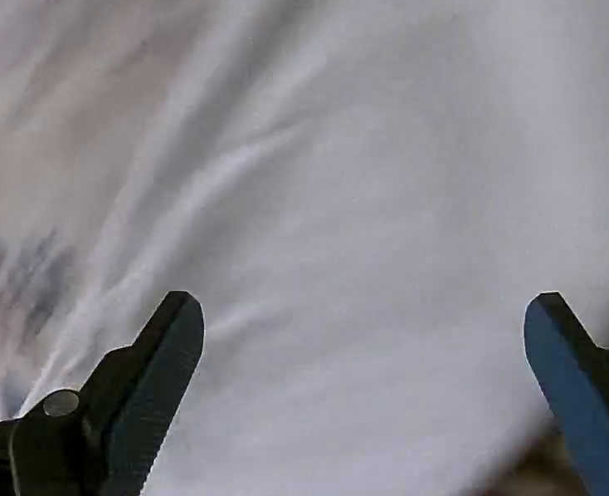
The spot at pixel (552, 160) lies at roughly 17.3 cm from the camera.
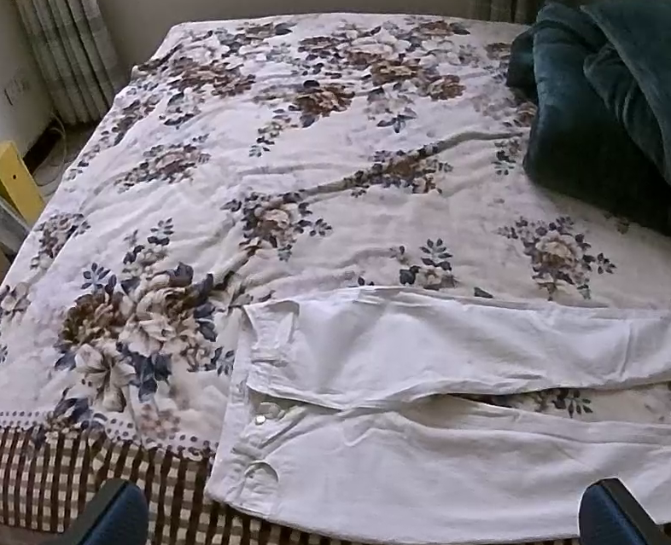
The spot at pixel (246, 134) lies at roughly 131.5 cm from the camera.
